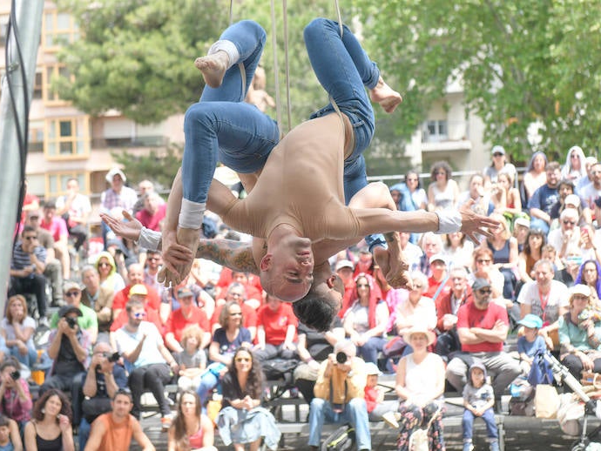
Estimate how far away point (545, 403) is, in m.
8.789
